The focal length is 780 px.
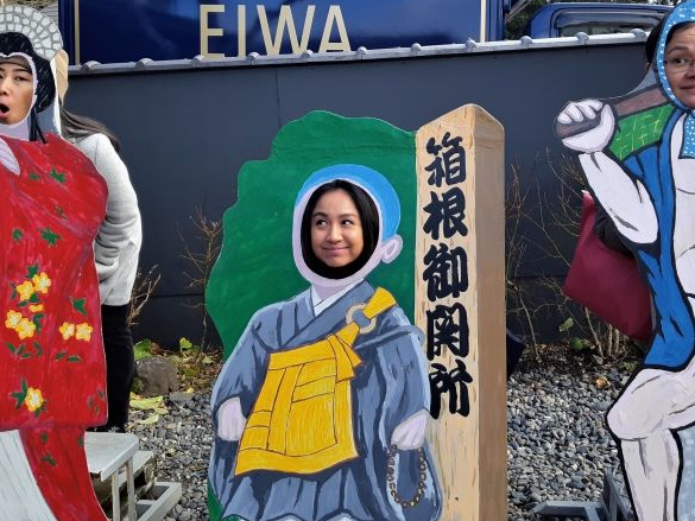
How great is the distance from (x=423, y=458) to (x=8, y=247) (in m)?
1.33

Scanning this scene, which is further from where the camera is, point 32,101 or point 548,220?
point 548,220

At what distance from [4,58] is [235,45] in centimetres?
293

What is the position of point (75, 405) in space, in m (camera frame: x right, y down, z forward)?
(-0.77, 0.41, 2.26)

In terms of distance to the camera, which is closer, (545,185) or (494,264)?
(494,264)

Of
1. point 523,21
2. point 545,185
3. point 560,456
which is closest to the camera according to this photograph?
point 560,456

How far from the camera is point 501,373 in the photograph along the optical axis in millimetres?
2024

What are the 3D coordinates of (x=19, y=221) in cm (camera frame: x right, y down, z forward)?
(-94, -11, 230)

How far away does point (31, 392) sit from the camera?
2276 mm

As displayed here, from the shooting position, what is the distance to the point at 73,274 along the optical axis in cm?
228

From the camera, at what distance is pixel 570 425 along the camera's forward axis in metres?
3.51

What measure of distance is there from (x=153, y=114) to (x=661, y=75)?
11.0ft

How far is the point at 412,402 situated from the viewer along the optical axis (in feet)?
6.47

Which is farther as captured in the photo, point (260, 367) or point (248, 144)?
point (248, 144)

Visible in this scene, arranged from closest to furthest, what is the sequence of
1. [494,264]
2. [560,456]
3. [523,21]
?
[494,264] < [560,456] < [523,21]

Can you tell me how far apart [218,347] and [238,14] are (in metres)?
2.15

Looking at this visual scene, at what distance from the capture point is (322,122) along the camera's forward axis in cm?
207

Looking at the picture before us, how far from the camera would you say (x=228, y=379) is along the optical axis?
2.09 metres

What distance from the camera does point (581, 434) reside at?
341 centimetres

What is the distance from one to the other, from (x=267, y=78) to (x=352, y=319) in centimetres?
282

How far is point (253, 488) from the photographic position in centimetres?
205

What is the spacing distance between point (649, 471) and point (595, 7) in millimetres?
4629

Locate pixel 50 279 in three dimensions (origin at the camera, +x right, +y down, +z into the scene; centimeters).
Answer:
(-85, 5, 228)
